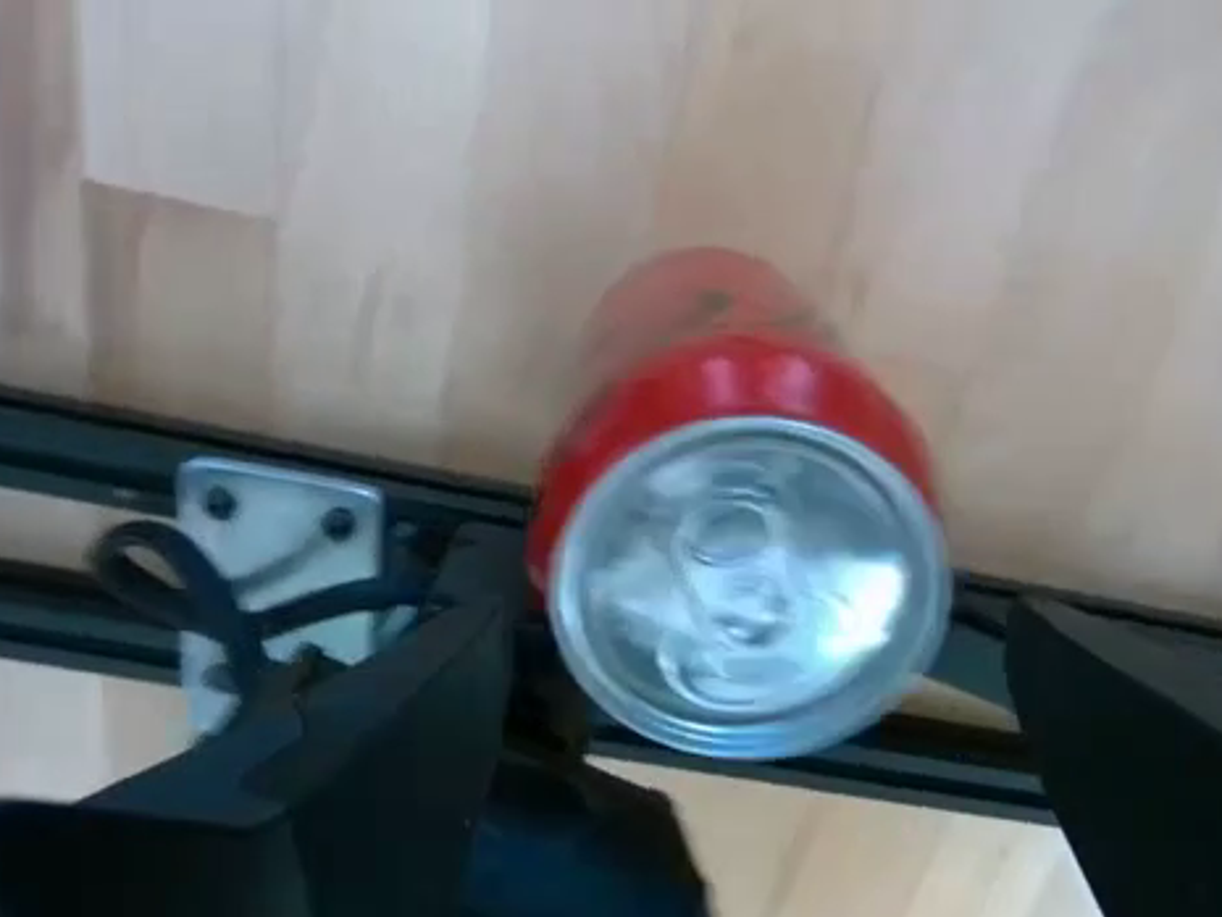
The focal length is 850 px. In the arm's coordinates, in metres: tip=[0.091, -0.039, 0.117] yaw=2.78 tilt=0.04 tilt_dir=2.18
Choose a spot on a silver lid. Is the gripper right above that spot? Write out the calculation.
Silver lid: at (750, 581)
Where the gripper would land: (745, 579)
Offset right in the image ≈ 0.001 m
Offset up in the image ≈ 0.000 m
Image right, in the arm's axes = (cos(yaw), sin(yaw)) = (cos(2.78), sin(2.78)) = (-0.935, 0.354)
Image up, in the arm's axes = (-sin(yaw), cos(yaw)) = (-0.354, -0.935)
Move = offset right * image right + offset up * image up = 0.001 * (-0.935, 0.354) + 0.000 * (-0.354, -0.935) = (-0.001, 0.000) m
New position = tip + move = (0.091, -0.039) + (-0.001, 0.000) = (0.090, -0.039) m
Length of the move = sqrt((-0.001)^2 + 0.000^2) = 0.001 m
Lined up (within 0.02 m)? 0.001 < 0.02, so yes
